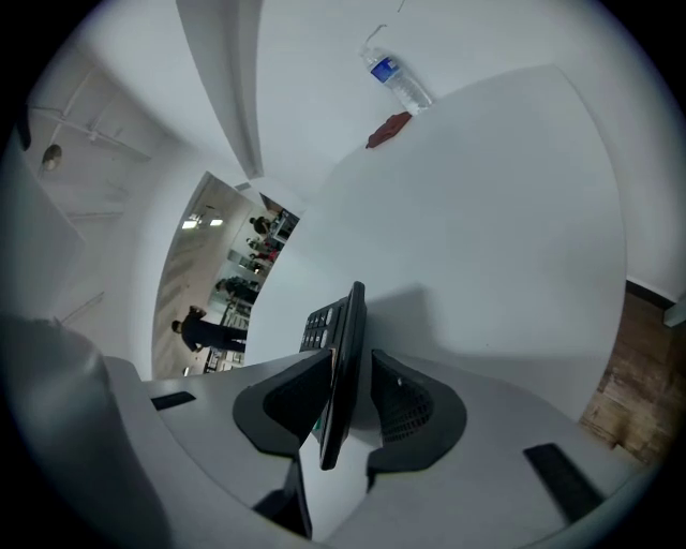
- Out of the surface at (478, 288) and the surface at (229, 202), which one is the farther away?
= surface at (229, 202)
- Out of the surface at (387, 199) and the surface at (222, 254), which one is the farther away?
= surface at (222, 254)
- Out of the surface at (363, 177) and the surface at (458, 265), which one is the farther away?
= surface at (363, 177)
